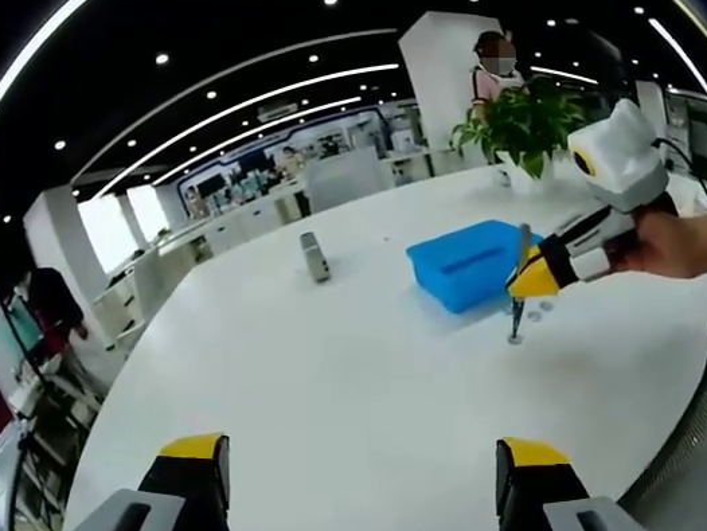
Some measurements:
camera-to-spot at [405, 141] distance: 3.42 m
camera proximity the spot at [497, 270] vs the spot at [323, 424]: the spot at [323, 424]
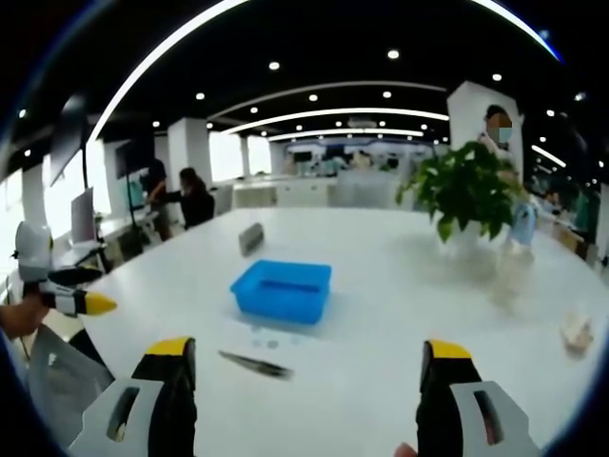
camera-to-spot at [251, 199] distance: 3.83 m
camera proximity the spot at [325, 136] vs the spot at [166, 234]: the spot at [166, 234]
